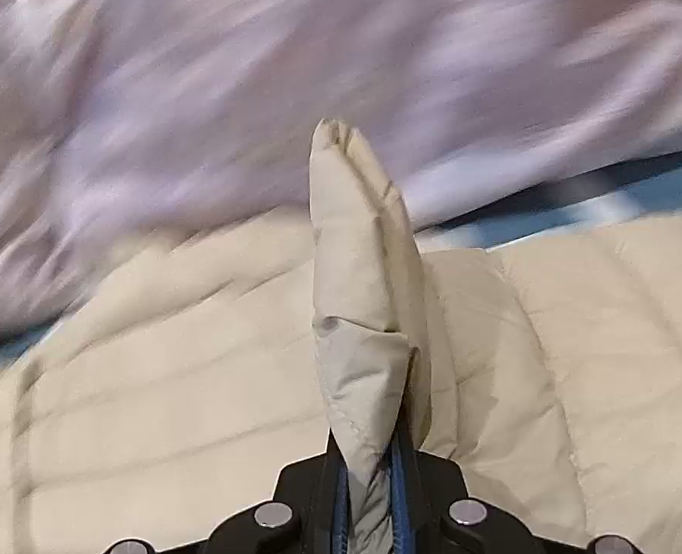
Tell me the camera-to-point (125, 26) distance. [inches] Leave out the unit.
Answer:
8.7
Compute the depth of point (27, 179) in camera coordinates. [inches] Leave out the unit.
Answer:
12.2
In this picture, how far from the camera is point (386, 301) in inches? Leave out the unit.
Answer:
4.3
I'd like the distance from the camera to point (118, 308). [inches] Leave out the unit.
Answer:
10.1
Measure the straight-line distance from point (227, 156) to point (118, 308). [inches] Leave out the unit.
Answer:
4.3
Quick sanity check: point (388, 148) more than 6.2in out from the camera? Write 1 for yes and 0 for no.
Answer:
1
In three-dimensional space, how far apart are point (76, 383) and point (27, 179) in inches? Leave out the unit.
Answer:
7.2
